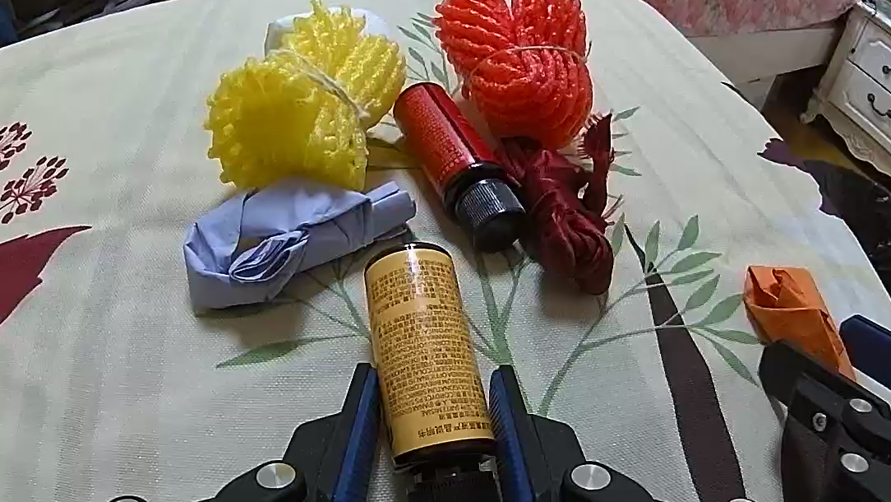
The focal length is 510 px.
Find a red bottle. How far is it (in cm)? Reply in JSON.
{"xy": [460, 162], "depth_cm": 16.2}
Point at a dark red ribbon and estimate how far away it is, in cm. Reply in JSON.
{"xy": [567, 220], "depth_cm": 14.9}
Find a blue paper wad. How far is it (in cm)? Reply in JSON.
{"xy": [288, 253], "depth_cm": 13.5}
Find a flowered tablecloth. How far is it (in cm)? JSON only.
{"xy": [66, 384], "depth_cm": 12.1}
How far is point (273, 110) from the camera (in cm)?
14.0
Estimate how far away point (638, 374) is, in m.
0.139
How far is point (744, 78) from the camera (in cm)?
113.5
